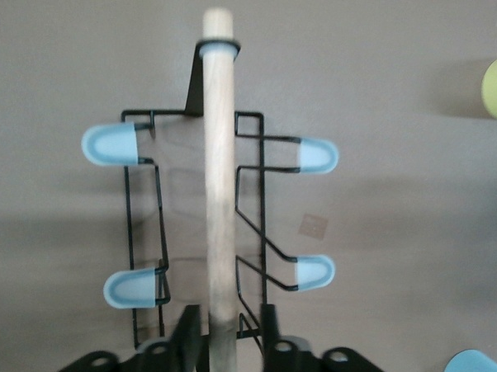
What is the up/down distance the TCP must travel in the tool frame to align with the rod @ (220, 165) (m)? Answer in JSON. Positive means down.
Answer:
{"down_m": -0.080}
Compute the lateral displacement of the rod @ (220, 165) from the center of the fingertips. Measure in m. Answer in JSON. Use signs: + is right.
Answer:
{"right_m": -0.004}
